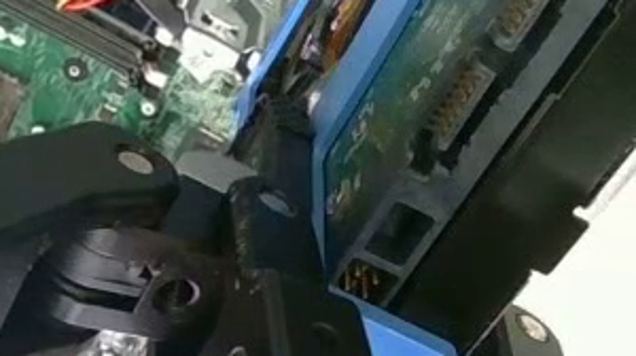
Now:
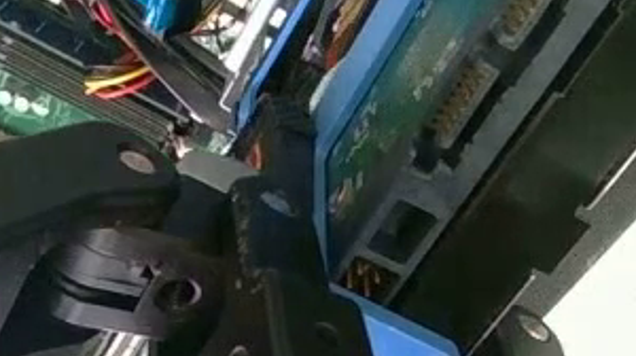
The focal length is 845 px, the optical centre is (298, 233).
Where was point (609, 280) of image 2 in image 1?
hidden
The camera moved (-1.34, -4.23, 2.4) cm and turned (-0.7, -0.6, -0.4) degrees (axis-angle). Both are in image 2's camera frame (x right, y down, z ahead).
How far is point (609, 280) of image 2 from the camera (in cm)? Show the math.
In image 1: hidden, so can't triangulate
Depth ≈ 42.9 cm
